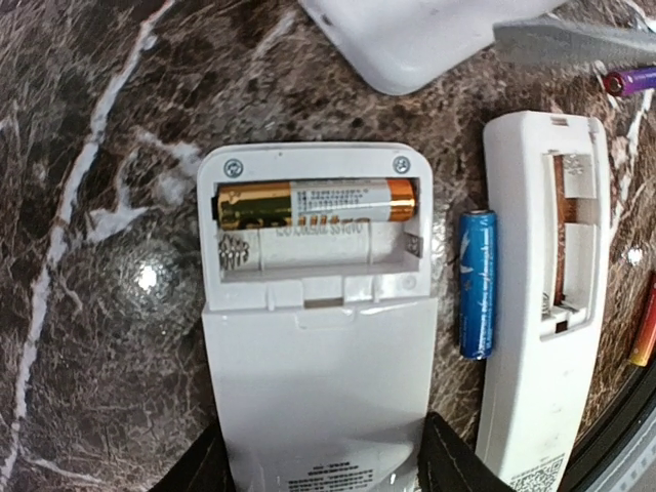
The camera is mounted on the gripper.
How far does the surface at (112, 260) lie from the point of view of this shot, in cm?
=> 8.6 centimetres
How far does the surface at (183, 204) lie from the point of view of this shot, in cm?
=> 8.6 centimetres
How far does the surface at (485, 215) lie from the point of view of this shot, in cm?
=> 8.5 centimetres
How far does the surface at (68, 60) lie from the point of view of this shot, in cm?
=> 7.5 centimetres
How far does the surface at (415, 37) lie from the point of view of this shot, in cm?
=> 6.8 centimetres
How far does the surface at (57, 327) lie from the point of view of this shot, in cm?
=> 8.6 centimetres
